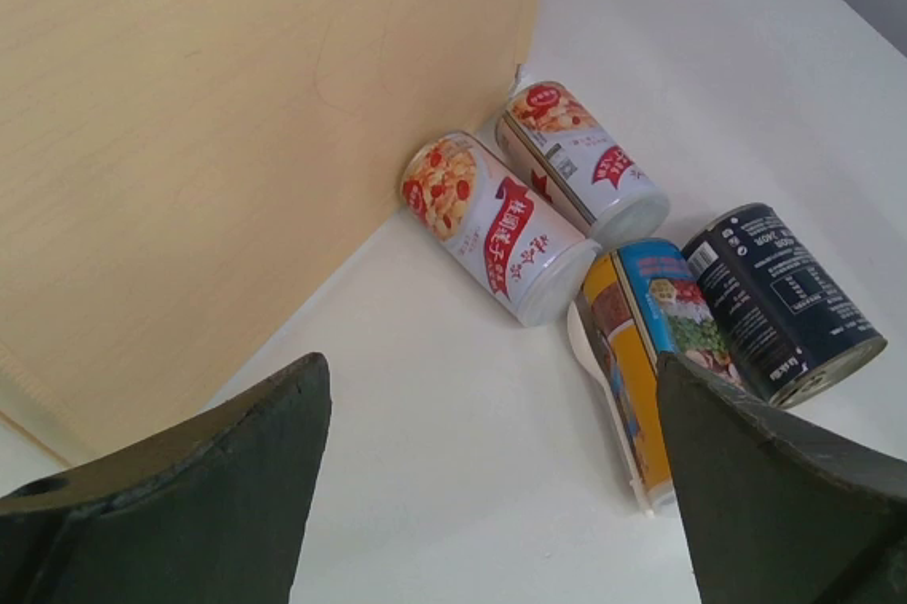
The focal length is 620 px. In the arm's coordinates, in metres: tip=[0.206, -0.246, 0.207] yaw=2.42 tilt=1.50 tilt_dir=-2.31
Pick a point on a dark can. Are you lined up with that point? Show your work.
Dark can: pixel (783, 302)
Going straight down, the gripper lands at: (435, 561)
Offset right in the picture ≈ 0.183 m
Offset up in the picture ≈ 0.125 m
Picture right, in the arm's axes = (cos(yaw), sin(yaw)) = (cos(2.42), sin(2.42)) = (-0.751, 0.661)
Picture up, in the arm's axes = (-sin(yaw), cos(yaw)) = (-0.661, -0.751)
Move = offset right * picture right + offset up * picture up = 0.183 * (-0.751, 0.661) + 0.125 * (-0.661, -0.751) = (-0.220, 0.027) m
Goal = tip + move = (0.206, -0.246) + (-0.220, 0.027) = (-0.014, -0.219) m
Length of the move = sqrt((-0.220)^2 + 0.027^2) = 0.222 m
Lined up (within 0.02 m)? 0.222 >= 0.02, so no
